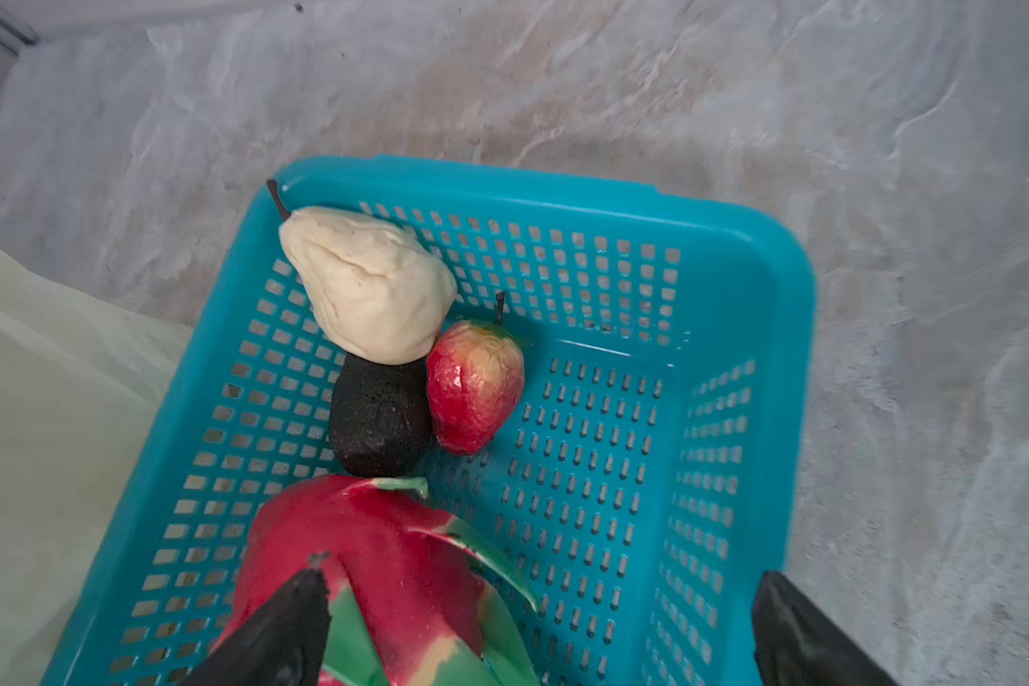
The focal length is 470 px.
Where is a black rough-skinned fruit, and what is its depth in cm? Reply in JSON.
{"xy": [378, 416], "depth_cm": 24.3}
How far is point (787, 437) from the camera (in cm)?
15.2
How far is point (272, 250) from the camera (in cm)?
23.9
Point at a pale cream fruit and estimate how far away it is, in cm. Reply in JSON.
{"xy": [367, 282], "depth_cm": 21.6}
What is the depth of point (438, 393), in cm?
24.8
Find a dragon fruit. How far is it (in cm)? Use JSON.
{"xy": [389, 553], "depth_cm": 19.3}
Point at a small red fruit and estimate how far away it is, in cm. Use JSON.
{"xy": [475, 386], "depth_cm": 24.0}
